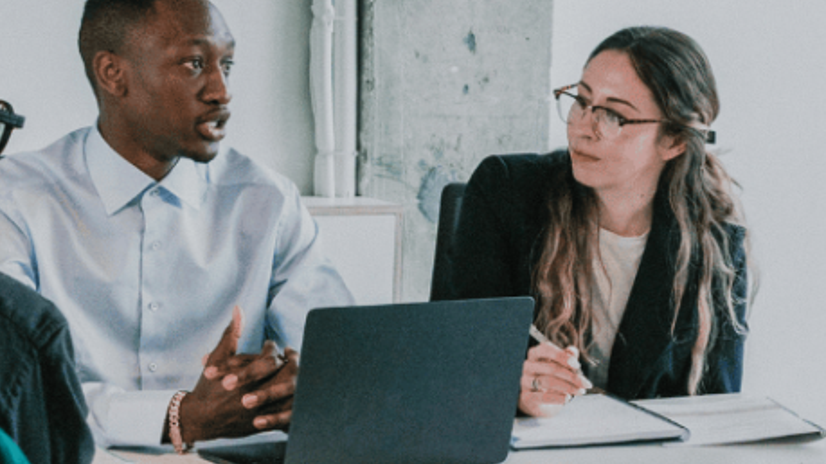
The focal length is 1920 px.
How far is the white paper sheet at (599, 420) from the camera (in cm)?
280.9
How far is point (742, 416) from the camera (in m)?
2.953
